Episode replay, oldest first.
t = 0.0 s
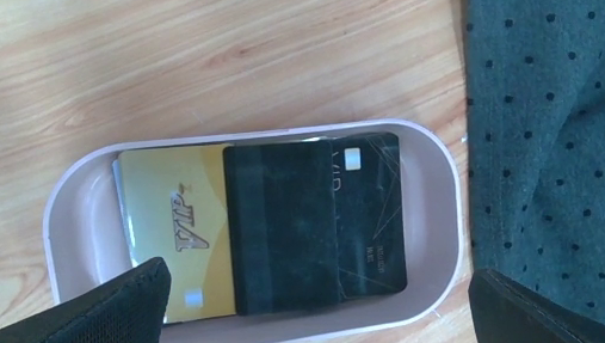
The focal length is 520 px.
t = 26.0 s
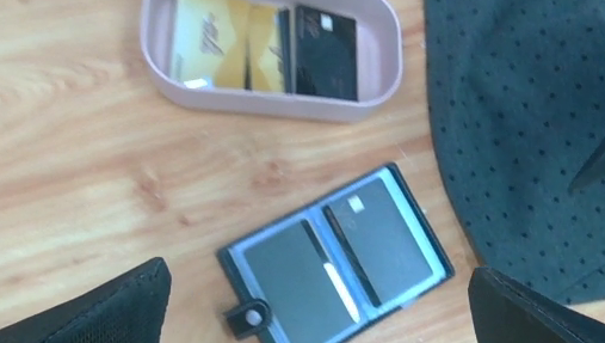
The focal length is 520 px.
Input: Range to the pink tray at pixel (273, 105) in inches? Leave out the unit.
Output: 15.1
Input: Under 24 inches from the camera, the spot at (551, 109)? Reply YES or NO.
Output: YES
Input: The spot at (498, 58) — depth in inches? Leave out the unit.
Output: 17.7
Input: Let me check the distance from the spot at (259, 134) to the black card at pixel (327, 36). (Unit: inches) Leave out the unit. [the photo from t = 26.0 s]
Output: 3.8
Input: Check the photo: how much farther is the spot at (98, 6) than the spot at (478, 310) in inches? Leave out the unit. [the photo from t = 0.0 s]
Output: 4.7
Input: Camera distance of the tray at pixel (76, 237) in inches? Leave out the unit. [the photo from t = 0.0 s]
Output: 9.8
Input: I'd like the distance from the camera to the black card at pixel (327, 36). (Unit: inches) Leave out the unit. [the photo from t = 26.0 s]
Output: 16.6
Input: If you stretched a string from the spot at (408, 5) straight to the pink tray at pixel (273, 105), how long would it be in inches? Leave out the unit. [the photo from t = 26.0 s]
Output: 6.9
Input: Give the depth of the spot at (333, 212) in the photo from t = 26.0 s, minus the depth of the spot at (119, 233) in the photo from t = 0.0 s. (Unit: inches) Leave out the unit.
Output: 5.0
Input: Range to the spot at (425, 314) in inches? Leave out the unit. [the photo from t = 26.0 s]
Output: 15.4
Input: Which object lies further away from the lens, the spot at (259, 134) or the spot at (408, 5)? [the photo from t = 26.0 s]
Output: spot at (408, 5)
